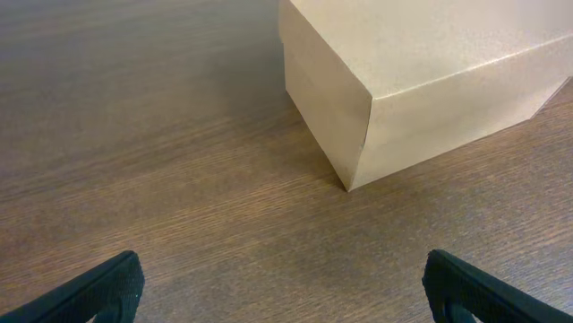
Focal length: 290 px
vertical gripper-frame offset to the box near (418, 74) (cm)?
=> Up by 4.6 centimetres
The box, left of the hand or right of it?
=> Right
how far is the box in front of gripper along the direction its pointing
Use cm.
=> 9.1 centimetres
